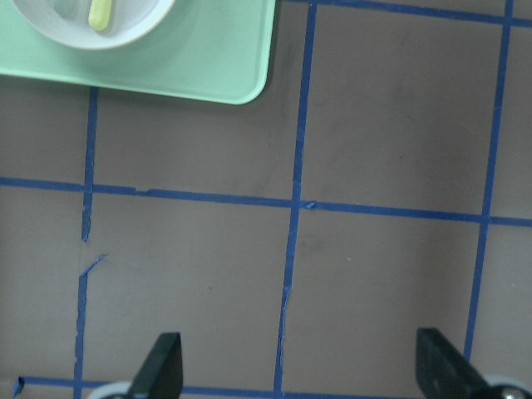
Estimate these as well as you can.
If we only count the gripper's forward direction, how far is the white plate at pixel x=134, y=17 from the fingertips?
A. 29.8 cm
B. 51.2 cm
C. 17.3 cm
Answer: A.
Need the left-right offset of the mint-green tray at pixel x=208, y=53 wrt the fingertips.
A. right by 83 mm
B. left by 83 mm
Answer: B.
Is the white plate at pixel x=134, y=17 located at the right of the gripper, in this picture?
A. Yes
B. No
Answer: B.
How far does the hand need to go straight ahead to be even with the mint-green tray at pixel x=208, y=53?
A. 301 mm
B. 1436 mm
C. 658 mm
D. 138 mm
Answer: A.
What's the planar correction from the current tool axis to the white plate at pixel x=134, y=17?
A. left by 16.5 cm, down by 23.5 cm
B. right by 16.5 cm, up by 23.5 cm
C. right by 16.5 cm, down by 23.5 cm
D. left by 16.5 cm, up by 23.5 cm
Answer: D.
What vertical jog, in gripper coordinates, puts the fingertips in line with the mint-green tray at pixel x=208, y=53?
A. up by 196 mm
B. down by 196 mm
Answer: A.
